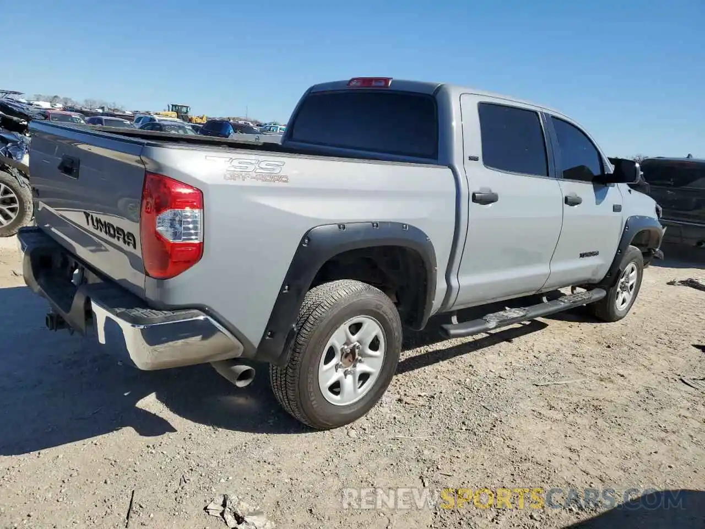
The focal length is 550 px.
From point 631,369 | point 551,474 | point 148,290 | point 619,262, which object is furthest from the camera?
point 619,262

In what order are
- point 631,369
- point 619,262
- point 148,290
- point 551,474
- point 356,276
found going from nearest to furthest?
point 148,290 < point 551,474 < point 356,276 < point 631,369 < point 619,262

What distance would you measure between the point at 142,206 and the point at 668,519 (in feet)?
9.22

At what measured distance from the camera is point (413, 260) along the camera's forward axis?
3.33 meters

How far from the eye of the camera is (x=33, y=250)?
327cm

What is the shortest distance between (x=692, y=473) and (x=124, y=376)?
3383 mm

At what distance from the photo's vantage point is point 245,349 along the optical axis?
2658 mm

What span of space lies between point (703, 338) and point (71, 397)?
5.43 m

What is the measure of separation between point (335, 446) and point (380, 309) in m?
0.79

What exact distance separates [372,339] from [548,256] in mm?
1900

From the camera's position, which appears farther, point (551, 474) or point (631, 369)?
point (631, 369)

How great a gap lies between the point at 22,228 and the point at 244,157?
2099 millimetres

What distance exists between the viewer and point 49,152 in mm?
3223

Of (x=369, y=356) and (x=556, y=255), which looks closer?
(x=369, y=356)

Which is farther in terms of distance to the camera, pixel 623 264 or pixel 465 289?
pixel 623 264

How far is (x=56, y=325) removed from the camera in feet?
10.5

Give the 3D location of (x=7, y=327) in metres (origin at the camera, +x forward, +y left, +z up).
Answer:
(4.18, 2.60, -0.47)

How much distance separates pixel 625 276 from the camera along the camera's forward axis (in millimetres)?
5609

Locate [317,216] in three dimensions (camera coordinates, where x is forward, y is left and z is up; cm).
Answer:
(271, 17, 24)

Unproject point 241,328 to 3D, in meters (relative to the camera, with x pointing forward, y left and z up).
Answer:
(2.59, 0.52, -0.30)

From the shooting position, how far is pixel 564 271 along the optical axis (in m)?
4.62

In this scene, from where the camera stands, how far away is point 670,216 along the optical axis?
30.5 ft

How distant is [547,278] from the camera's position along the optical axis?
4.42m
